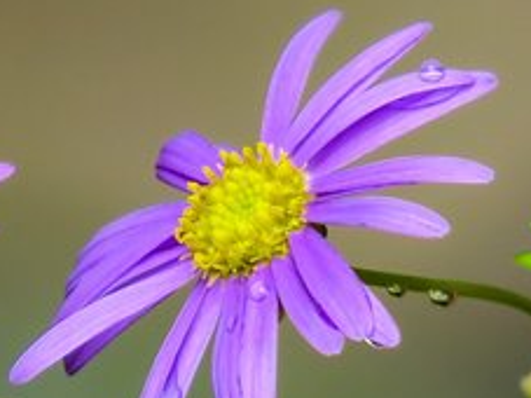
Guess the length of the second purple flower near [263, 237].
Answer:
25mm.
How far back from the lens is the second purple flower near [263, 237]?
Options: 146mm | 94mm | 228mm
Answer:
146mm
